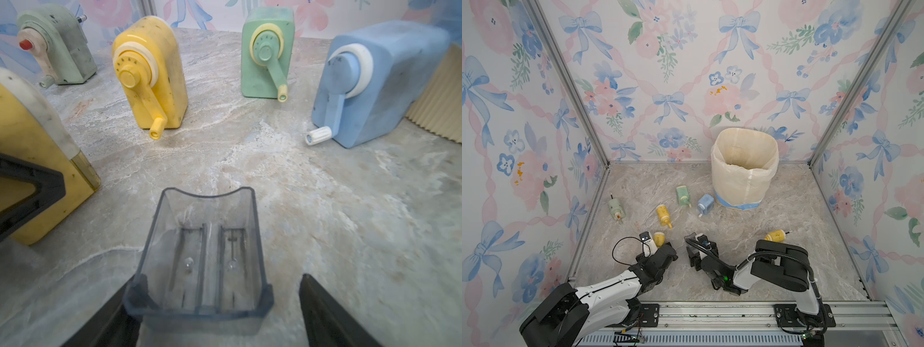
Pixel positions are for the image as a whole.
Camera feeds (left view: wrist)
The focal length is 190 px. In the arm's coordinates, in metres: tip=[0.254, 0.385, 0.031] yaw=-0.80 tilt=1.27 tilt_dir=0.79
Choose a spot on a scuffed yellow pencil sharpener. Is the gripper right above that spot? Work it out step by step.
Scuffed yellow pencil sharpener: pixel (11, 144)
Where the gripper would land: (228, 296)
Offset right in the picture ≈ -0.115 m
Offset up in the picture ≈ 0.051 m
Picture right, in the arm's axes = (cos(yaw), sin(yaw)) = (cos(-0.80), sin(-0.80)) = (0.697, -0.717)
Picture up, in the arm's axes = (-sin(yaw), cos(yaw)) = (0.717, 0.697)
Move = offset right × picture right + offset up × picture up = -0.115 × (0.697, -0.717) + 0.051 × (0.717, 0.697) = (-0.044, 0.118) m
Target = tip + move = (0.254, 0.385) + (-0.044, 0.118) = (0.210, 0.503) m
Length of the move = √((-0.044)² + 0.118²) = 0.126 m
Lined up (within 0.02 m)? 0.126 ≥ 0.02, so no
